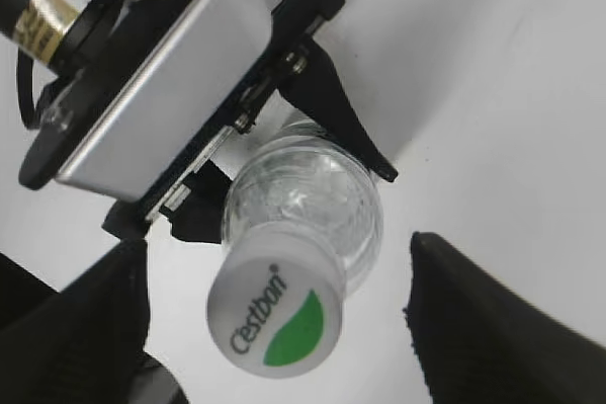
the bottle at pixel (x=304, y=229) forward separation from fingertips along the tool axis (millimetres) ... 8
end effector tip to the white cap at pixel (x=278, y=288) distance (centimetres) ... 1.1
